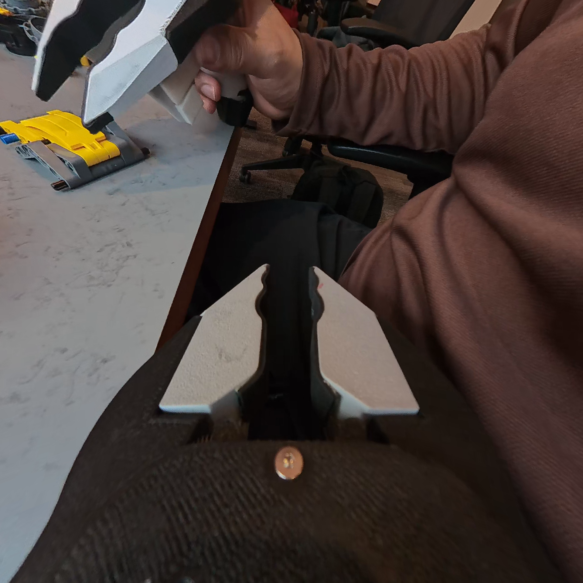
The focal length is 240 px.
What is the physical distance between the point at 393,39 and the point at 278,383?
0.89 meters

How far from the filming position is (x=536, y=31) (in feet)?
0.65

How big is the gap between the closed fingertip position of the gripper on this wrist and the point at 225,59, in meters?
0.15

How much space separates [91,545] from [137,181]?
0.20 metres

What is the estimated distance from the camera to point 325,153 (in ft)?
4.80

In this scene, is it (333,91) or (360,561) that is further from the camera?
(333,91)

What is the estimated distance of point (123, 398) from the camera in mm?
65

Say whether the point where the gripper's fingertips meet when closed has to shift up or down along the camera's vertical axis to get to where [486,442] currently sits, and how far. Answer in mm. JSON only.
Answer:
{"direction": "down", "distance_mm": 50}

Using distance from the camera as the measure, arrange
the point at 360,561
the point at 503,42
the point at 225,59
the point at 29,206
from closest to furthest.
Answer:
1. the point at 360,561
2. the point at 29,206
3. the point at 225,59
4. the point at 503,42

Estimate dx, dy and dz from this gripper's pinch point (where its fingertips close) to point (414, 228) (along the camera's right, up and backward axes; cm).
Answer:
(9.1, 3.1, -2.7)

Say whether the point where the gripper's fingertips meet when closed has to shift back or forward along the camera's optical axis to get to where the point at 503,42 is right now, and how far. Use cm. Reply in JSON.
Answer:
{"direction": "forward", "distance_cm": 6.4}

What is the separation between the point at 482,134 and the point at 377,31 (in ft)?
2.33

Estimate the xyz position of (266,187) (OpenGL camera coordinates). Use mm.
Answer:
(-133, 559, -1310)

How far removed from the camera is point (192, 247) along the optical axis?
0.509 feet

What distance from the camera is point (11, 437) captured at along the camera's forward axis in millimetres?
89

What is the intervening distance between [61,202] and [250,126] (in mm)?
1736

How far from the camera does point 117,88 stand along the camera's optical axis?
0.13 metres

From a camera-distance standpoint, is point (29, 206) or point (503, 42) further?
point (503, 42)

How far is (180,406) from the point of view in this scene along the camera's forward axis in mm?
64

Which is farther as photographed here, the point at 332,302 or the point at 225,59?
the point at 225,59

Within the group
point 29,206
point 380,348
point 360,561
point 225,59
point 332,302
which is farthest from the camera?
point 225,59

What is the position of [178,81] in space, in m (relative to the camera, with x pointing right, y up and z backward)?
(-0.073, 0.137, -0.159)

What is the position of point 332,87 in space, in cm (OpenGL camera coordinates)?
(3.8, 19.1, -22.9)

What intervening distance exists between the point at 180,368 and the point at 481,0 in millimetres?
4010

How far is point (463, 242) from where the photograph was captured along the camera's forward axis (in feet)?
0.49

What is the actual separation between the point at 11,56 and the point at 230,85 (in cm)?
21.5

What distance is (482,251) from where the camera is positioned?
0.455 ft
